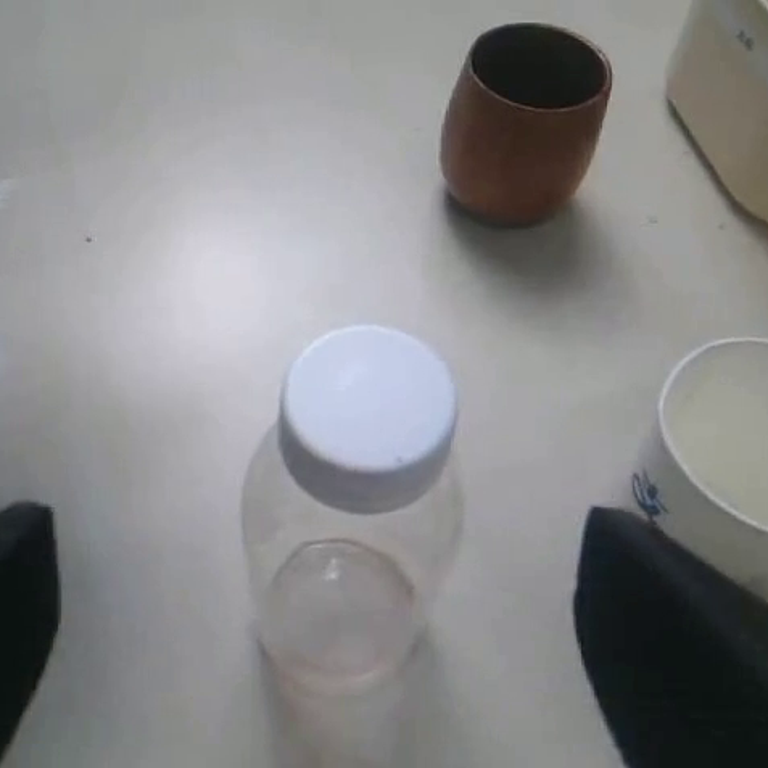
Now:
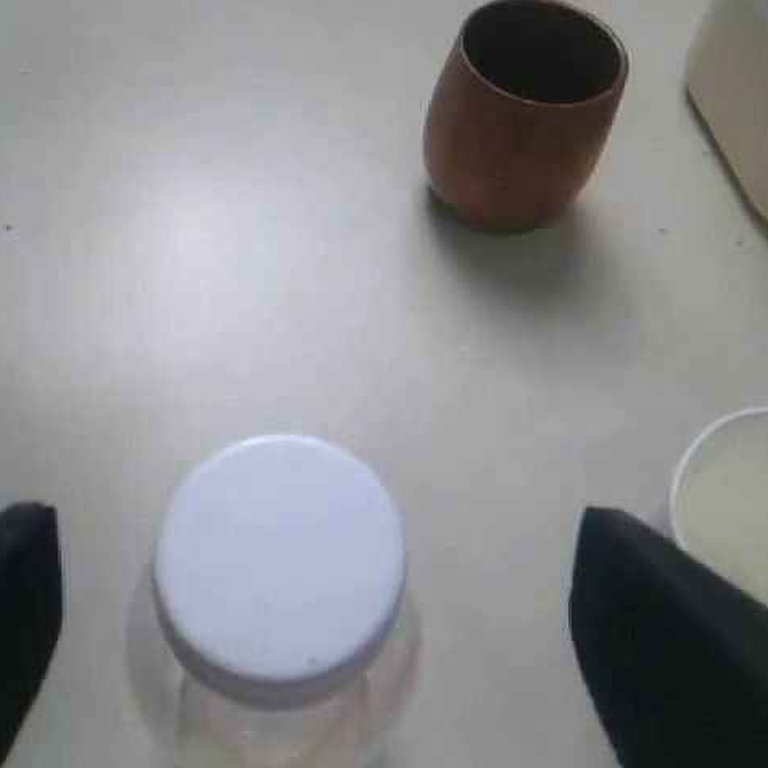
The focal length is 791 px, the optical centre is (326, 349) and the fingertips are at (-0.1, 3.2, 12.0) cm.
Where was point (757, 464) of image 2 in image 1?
[736, 391]
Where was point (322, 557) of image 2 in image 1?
[396, 406]
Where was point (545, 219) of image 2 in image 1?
[548, 213]
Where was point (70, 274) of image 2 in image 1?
[140, 277]
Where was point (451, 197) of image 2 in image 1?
[466, 198]
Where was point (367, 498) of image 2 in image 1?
[428, 368]
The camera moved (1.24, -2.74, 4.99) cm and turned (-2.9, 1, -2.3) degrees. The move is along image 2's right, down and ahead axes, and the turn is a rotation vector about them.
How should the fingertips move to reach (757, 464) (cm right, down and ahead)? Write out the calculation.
In image 1: (736, 391)
Lens distortion: small
Without the rotation = (736, 391) rotated by (2.9, -1, 2.3) degrees = (717, 367)
Shift in y = 367 - 464 = -97 px
Pixels from centre = 367 - 349 = 18 px
Depth = (focal length × move down - pixels from centre × move ahead) / shift = (791 × (-2.74) - 18 × 4.99) / (-97) = (-2167.34 - 89.82) / (-97) = -2257.16 / (-97) = 23.3 cm
Right of the camera ≈ 12.5 cm
Down from the camera ≈ 3.3 cm
Offset = (right, down, depth) - fingertips = (12.5, 3.3, 23.3) - (-0.1, 3.2, 12.0) = (12.6, 0.1, 11.3) cm
Between the fingers? no
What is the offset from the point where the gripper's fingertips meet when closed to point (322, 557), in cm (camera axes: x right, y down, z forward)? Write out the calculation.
In image 1: (396, 406)
Lens distortion: small
Without the rotation = (396, 406) rotated by (2.9, -1, 2.3) degrees = (380, 368)
Shift in y = 368 - 557 = -189 px
Pixels from centre = 368 - 349 = 19 px
Depth = (focal length × move down - pixels from centre × move ahead) / shift = (791 × (-2.74) - 19 × 4.99) / (-189) = (-2167.34 - 94.81) / (-189) = -2262.15 / (-189) = 12.0 cm
Right of the camera = (x - centre x) × depth / focal length = (322 - 326) × 12.0 / 791 = -0.1 cm
Down from the camera = (y - centre y) × depth / focal length = (557 - 349) × 12.0 / 791 = 3.2 cm
Offset = (right, down, depth) - fingertips = (-0.1, 3.2, 12.0) - (-0.1, 3.2, 12.0) = (0.0, 0.0, 0.0) cm
Between the fingers? yes
